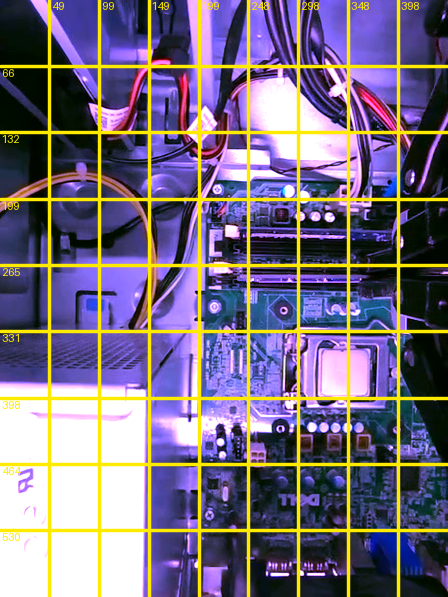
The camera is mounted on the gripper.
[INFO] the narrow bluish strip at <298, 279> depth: 0.225 m.
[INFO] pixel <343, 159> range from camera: 0.244 m.
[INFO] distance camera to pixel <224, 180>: 0.229 m.
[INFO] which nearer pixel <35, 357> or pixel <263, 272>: Pixel <35, 357>.
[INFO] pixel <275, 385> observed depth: 0.233 m.
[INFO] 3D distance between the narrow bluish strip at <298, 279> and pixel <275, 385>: 0.068 m.
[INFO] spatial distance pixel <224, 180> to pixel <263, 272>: 0.063 m.
